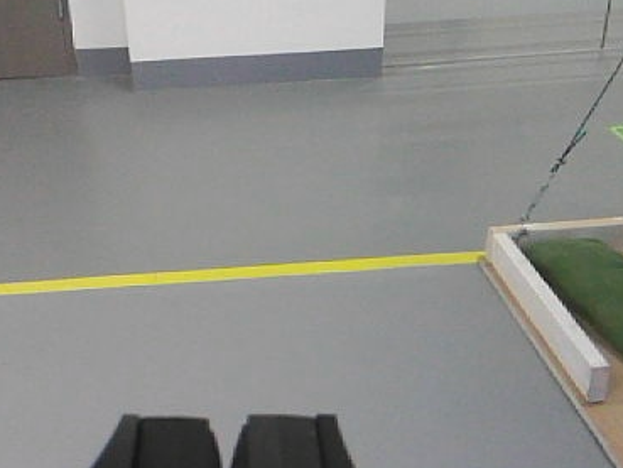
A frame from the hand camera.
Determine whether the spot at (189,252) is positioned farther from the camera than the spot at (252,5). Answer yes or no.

no

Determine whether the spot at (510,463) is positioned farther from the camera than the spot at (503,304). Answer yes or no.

no

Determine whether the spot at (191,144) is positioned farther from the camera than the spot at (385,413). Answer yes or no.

yes

